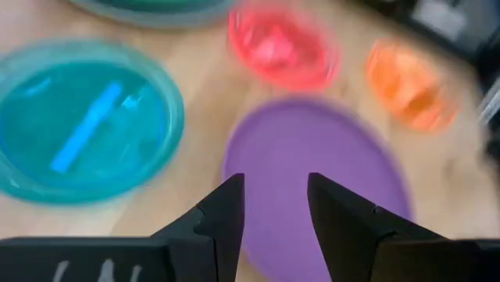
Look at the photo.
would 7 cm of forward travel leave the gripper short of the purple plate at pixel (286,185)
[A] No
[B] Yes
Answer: B
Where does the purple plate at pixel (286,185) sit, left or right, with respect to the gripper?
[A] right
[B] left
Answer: A
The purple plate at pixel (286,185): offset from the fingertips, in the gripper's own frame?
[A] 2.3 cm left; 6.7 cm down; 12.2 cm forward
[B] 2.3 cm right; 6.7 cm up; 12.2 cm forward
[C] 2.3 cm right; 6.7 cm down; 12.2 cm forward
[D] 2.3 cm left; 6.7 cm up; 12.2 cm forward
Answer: C
